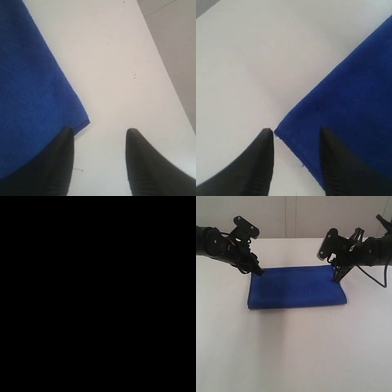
Which vertical adjustment, up or down in the camera picture, aims the jaws straight at the towel seen at (15, 94)? Reply in plain English.
The answer is up.

how far left or right do the fingers have to go to be in line with the towel seen at (15, 94)
[centimetres] Reply in plain English.
I'd say 6.8 centimeters left.

Approach-axis distance from fingertips to the towel seen at (15, 94), please. [centimetres] Reply in plain English.
Approximately 5.2 centimeters.

